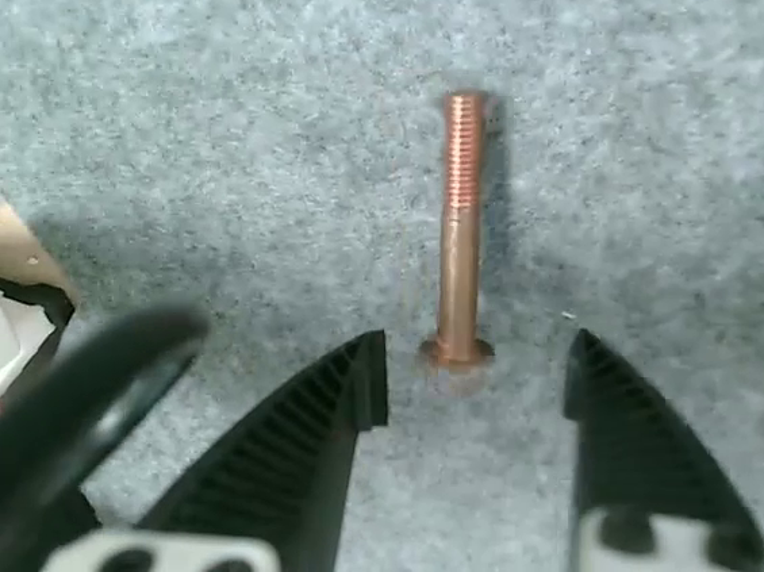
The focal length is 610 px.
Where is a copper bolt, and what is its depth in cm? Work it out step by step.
Position in the image: (456, 349)
Edge pixels: (456, 93), (456, 371)
Size in the image = 371 - 93 = 278 px
Physical size ≈ 7.5 cm
Distance from the camera = focal length · physical size / size in the image = 610 · 7.5 / 278 = 16.5 cm
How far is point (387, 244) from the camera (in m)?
0.172
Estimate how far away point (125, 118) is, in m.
0.166
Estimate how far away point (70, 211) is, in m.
0.184
